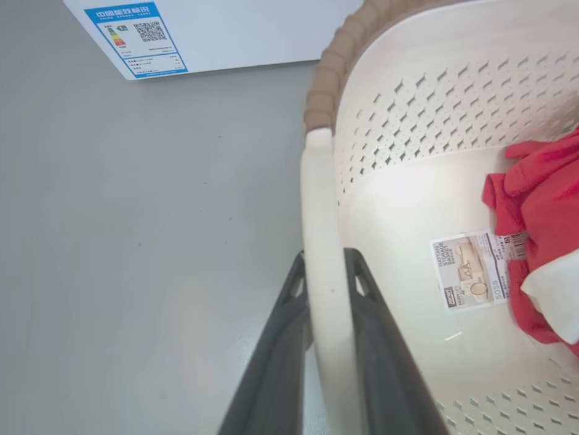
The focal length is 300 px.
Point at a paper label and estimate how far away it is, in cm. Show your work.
Pixel: (474, 254)
Edge pixels: (477, 232), (491, 305)
Size in pixels = sqrt((491 - 477)^2 + (305 - 232)^2) = 74 px
True size ≈ 5.9 cm
Distance = focal length * true size / size in pixels = 300 * 5.9 / 74 = 23.9 cm
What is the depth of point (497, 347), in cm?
22.6
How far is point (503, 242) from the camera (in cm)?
24.2
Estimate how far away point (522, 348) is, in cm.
22.4
